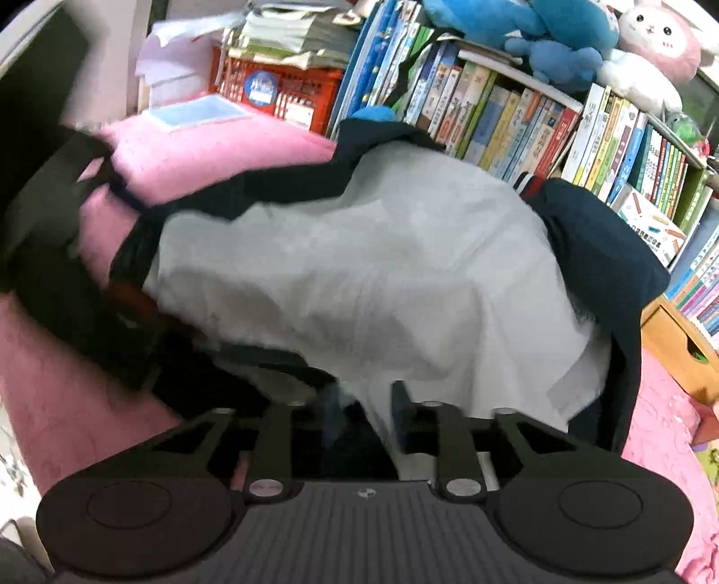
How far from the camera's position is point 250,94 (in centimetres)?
55.8

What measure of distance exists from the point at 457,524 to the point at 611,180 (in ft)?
1.815

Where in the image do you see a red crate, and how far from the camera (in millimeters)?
[288,90], 515 millimeters

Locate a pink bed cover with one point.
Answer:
[68,404]

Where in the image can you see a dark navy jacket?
(596, 242)

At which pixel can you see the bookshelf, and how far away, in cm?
(517, 117), 41.2 cm

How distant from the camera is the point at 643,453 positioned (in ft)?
0.857

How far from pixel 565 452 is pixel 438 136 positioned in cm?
52.9

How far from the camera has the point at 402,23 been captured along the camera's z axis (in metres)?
0.379

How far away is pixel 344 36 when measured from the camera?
1.407ft

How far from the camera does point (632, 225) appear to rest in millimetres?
358

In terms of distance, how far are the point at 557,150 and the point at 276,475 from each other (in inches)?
20.01

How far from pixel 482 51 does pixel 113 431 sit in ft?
1.969

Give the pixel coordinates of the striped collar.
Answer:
(530,187)

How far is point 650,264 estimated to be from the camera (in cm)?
25.2

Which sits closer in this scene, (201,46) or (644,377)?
(644,377)

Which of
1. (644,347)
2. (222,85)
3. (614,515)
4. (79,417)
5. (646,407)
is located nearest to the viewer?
(614,515)

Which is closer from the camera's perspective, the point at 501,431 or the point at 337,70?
the point at 501,431

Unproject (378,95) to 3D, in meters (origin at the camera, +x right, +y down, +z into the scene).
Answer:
(0.020, -0.339, 0.465)

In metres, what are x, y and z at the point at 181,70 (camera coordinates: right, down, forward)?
(-0.377, -0.493, 0.500)

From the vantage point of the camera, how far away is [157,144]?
0.413 m

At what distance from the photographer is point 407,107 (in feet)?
1.559
